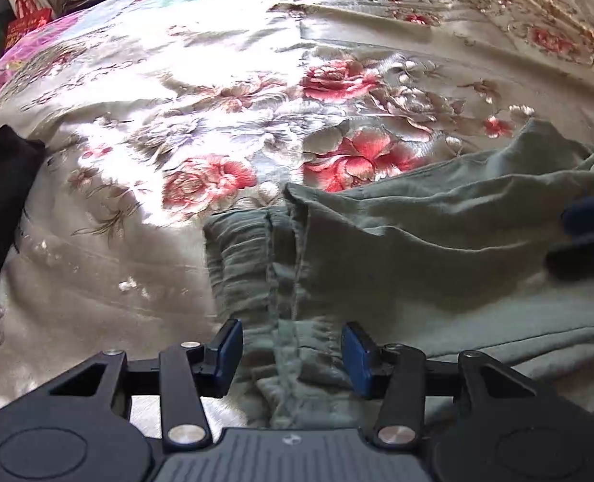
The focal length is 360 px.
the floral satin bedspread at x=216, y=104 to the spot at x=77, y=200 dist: 17.5 cm.
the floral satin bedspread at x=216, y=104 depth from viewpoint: 35.7 cm.
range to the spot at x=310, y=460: 5.3 cm.
